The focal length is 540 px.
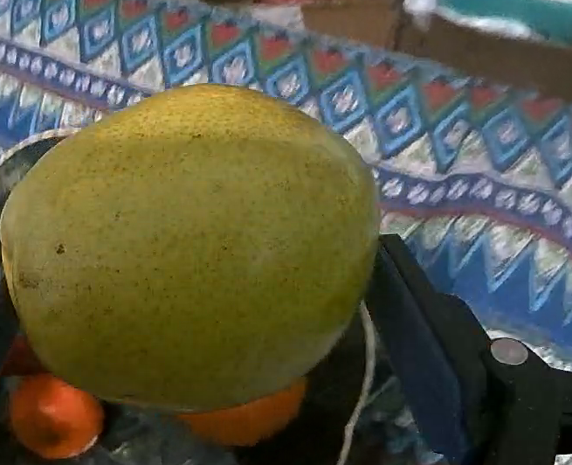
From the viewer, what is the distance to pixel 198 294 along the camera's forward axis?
8.6 centimetres

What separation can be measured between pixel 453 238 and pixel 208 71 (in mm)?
181

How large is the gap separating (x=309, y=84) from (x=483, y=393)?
0.863 feet

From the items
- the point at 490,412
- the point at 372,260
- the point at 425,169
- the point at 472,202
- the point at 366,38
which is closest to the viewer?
the point at 490,412

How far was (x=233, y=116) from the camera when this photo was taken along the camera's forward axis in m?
0.094

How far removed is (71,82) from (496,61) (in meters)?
0.353

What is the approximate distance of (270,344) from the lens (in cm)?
9.3

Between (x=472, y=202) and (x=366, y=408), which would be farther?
(x=472, y=202)

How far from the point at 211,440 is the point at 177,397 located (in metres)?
0.147

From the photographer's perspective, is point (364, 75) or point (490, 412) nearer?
point (490, 412)

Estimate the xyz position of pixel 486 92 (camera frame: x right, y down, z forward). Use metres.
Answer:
(0.120, -0.076, 0.295)

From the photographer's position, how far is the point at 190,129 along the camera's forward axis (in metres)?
0.091

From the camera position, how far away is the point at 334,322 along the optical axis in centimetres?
10.1

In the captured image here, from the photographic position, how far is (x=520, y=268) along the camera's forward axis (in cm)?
24.8

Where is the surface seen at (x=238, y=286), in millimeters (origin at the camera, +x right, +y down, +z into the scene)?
(-7, 9, 87)

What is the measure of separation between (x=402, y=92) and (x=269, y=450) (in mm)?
209

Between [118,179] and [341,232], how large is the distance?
0.130ft

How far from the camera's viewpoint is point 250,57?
1.062ft

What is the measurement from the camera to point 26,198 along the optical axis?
9.0 cm

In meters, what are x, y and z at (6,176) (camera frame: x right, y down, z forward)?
(-0.154, -0.026, 0.270)

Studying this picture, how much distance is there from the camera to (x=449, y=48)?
44.0 cm

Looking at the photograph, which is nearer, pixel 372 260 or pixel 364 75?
pixel 372 260

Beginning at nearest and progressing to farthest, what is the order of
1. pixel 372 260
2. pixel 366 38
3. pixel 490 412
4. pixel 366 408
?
pixel 490 412
pixel 372 260
pixel 366 408
pixel 366 38
